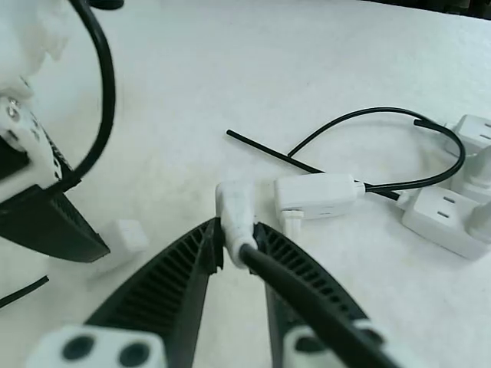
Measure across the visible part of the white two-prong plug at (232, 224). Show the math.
Real size: about 1.3 cm
Edges: (221, 225), (253, 223)
Size in pixels = sqrt((253 - 221)^2 + (225 - 223)^2) = 32 px
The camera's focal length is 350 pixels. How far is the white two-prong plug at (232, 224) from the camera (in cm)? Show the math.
Distance from the camera = focal length * real size / size in pixels = 350 * 1.3 / 32 = 14.2 cm
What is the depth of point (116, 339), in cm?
7.4
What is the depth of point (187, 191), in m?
0.253
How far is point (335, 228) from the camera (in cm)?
23.0
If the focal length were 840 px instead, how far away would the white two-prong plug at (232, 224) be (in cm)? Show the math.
Distance from the camera = focal length * real size / size in pixels = 840 * 1.3 / 32 = 34.1 cm
